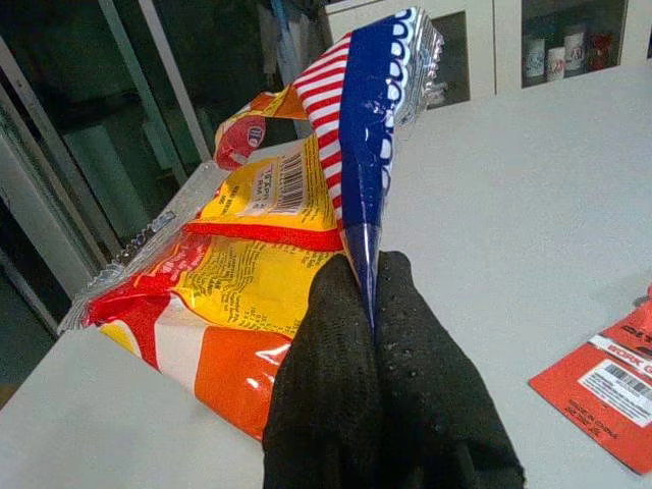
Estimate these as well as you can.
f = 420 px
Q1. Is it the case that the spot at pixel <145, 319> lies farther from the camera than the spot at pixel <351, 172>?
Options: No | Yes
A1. Yes

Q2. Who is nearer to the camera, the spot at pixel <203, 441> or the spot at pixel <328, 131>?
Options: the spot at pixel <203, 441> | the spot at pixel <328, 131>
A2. the spot at pixel <328, 131>

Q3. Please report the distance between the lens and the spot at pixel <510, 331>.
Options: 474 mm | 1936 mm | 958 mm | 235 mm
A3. 235 mm

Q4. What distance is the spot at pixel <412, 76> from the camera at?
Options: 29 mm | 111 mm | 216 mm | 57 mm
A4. 111 mm

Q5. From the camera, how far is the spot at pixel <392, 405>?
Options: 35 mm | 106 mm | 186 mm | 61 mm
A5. 61 mm

